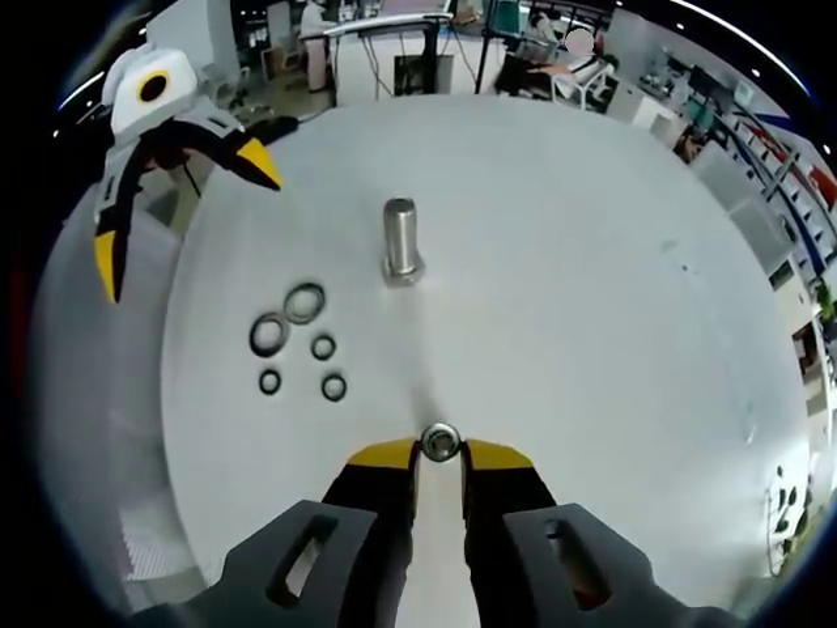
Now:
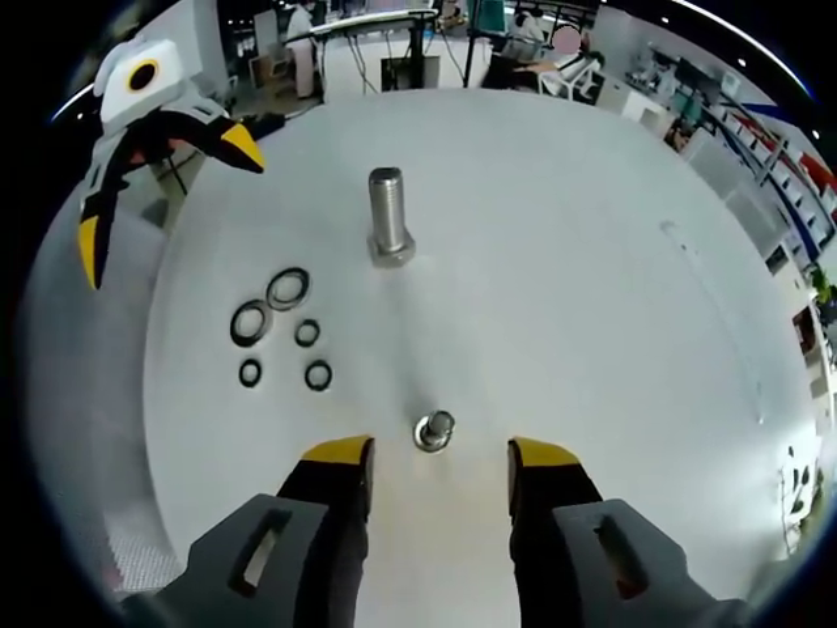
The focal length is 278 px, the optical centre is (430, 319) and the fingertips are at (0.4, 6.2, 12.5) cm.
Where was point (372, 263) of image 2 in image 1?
[384, 283]
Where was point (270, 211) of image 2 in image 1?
[285, 224]
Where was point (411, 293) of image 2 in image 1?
[420, 313]
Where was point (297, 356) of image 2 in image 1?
[314, 368]
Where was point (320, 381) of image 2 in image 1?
[335, 392]
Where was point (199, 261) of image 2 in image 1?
[215, 269]
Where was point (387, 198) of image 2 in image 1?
[401, 227]
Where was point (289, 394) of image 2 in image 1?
[306, 404]
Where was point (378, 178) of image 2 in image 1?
[393, 210]
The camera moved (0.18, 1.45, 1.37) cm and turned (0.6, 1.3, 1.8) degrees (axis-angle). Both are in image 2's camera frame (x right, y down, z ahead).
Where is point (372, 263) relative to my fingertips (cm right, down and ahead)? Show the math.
In image 1: (384, 283)
Lens distortion: small
Without the rotation = (384, 283) rotated by (-0.6, -1.3, -1.8) degrees = (376, 287)
Shift in y = 287 - 263 = 24 px
Pixels from centre = 287 - 319 = -32 px
Depth = (focal length * move down - pixels from centre * move ahead) / shift = (278 * 1.45 - (-32) * 1.37) / 24 = (403.1 - (-43.84)) / 24 = 446.94 / 24 = 18.6 cm
Right of the camera: about -4.0 cm
Down from the camera: about -3.9 cm
Offset = (right, down, depth) - fingertips = (-4.0, -3.9, 18.6) - (0.4, 6.2, 12.5) = (-4.4, -10.1, 6.1) cm
Is that point where the fingertips would close? no
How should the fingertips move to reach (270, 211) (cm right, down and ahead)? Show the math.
In image 1: (285, 224)
Lens distortion: too large to triangulate
Depth: about 21.2 cm
Right of the camera: about -14.9 cm
Down from the camera: about -10.0 cm
Offset = (right, down, depth) - fingertips = (-14.9, -10.0, 21.2) - (0.4, 6.2, 12.5) = (-15.3, -16.2, 8.7) cm
Is that point where the fingertips would close? no
